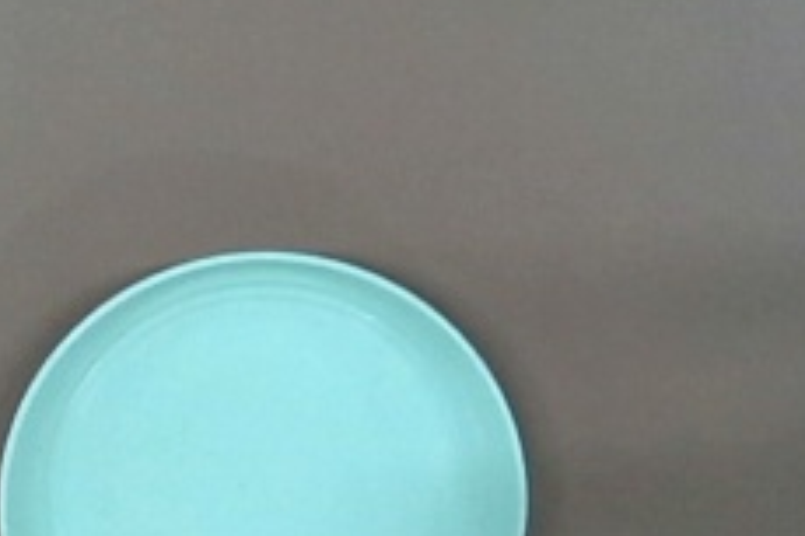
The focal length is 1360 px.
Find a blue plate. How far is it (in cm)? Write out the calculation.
Pixel: (267, 474)
Endpoints: (1, 502), (523, 502)
Size in the image = 523 - 1 = 522 px
Physical size ≈ 19.7 cm
Distance = focal length * physical size / size in the image = 1360 * 19.7 / 522 = 51.3 cm
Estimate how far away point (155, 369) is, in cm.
51.4
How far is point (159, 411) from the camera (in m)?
0.519
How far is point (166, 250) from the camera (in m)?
0.511
